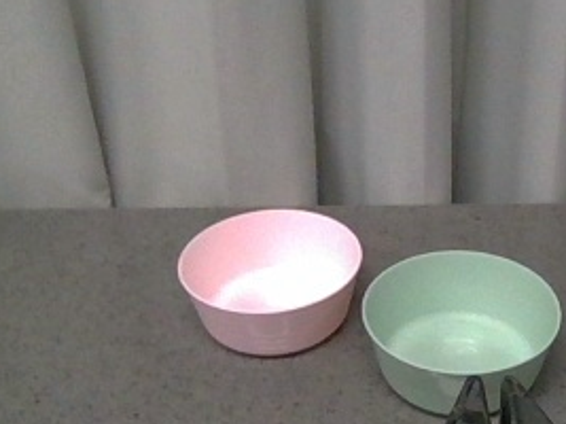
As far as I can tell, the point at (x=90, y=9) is 0.652 metres from the camera.
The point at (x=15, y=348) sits 0.577 metres from the camera.
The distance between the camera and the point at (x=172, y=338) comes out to 0.572 metres.
